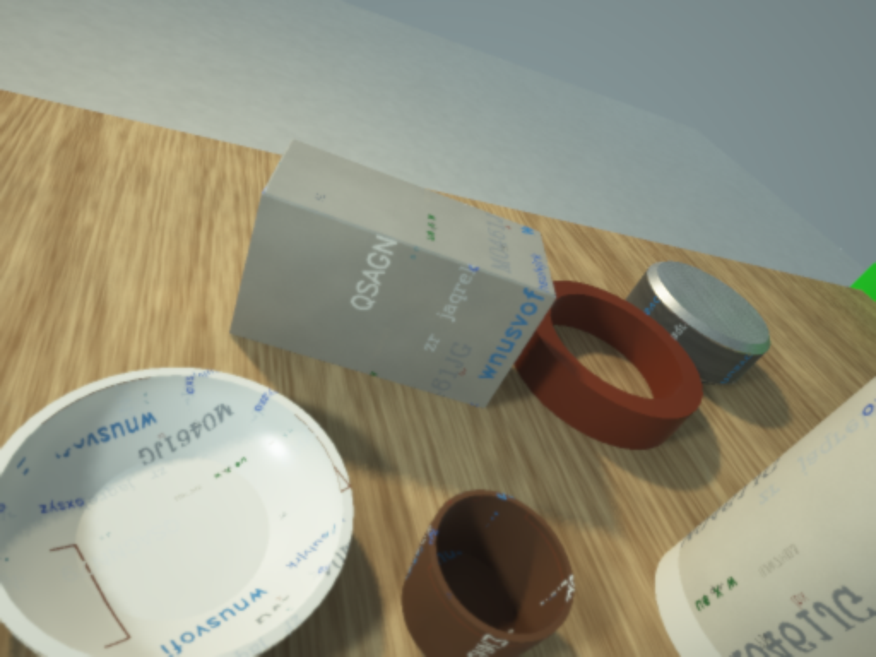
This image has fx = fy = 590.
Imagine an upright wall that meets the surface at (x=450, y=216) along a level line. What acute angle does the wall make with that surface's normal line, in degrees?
0 deg
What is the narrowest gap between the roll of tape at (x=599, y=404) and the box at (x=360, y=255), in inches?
0.7 inches
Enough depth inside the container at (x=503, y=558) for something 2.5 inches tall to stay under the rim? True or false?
false
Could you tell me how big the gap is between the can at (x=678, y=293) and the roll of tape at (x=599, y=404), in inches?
0.4 inches
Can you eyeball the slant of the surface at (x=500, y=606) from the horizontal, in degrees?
0 deg
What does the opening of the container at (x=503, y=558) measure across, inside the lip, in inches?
1.7 inches
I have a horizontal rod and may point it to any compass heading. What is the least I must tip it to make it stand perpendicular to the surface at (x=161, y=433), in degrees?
57 deg
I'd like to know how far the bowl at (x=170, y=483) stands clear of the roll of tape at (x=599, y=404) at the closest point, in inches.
4.9 inches
